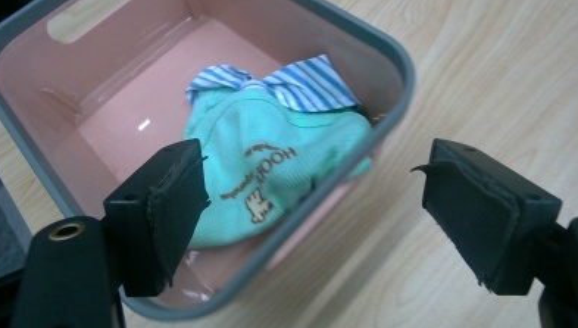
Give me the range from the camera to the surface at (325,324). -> 0.207 m
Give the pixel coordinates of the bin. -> (25,31)
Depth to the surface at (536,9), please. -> 0.281 m
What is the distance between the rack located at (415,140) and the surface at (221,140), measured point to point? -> I don't see the rack anywhere in the frame.
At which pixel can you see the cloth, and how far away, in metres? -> (275,159), 0.203 m
